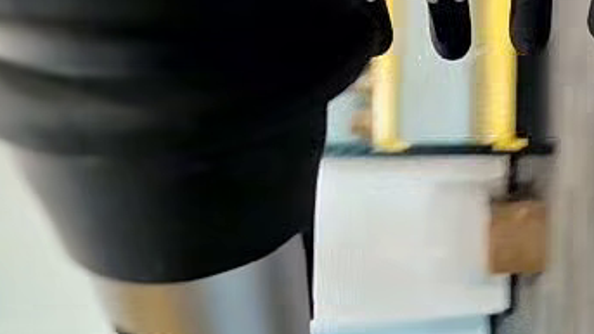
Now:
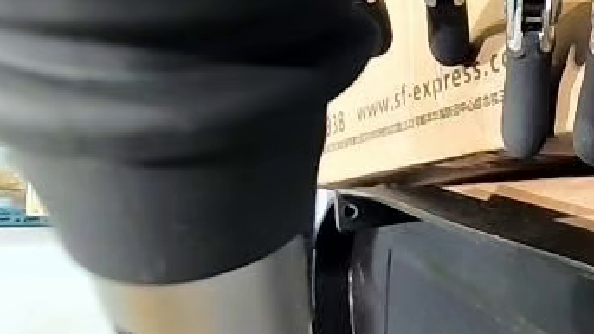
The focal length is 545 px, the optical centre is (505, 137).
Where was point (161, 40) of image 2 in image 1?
on the gripper
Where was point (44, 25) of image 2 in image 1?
on the gripper
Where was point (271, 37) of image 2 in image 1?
on the gripper
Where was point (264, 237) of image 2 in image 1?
on the gripper
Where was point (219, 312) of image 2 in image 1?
on the gripper
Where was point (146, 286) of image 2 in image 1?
on the gripper
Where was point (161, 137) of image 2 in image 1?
on the gripper
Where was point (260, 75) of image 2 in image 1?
on the gripper
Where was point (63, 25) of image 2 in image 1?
on the gripper
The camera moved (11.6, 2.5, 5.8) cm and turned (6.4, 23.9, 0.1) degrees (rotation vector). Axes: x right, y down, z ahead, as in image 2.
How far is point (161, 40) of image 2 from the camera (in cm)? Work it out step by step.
In image 1: it moves with the camera, so can't triangulate
Depth ≈ 4.9 cm
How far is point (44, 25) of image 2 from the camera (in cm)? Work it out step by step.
In image 1: it moves with the camera, so can't triangulate
Depth ≈ 4.7 cm
